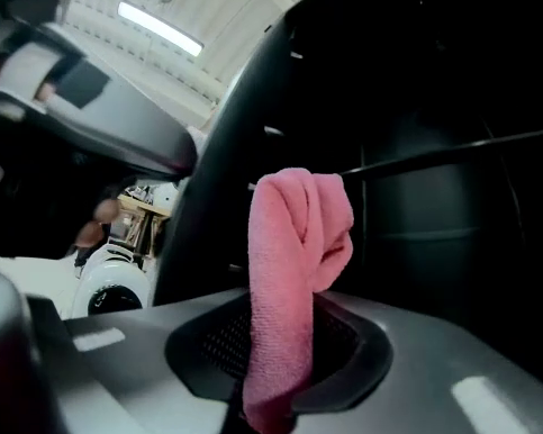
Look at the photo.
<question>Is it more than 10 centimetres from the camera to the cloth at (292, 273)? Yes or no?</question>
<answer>No.</answer>
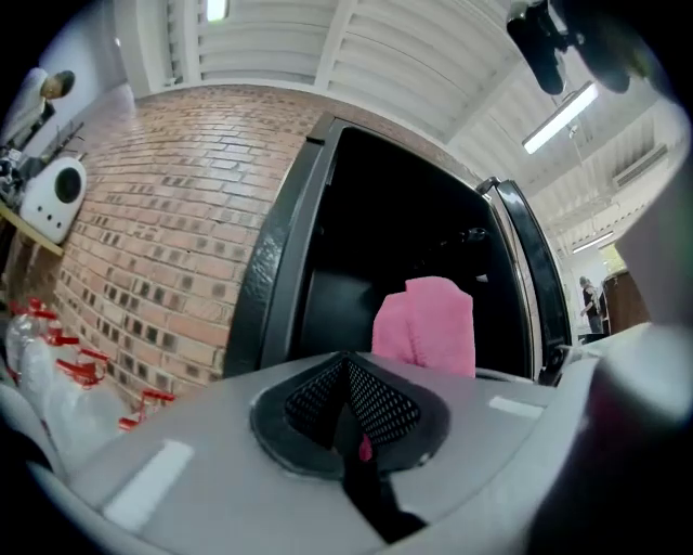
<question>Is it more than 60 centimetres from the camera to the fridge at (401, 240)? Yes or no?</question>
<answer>No.</answer>
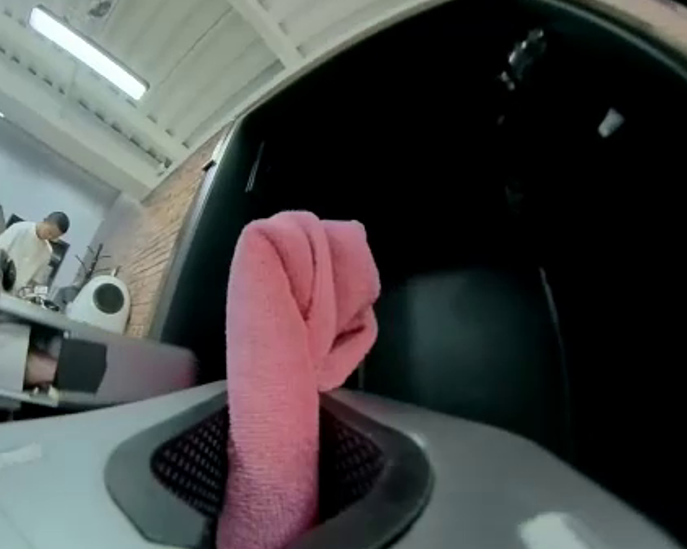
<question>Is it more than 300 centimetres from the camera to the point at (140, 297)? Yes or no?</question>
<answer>No.</answer>
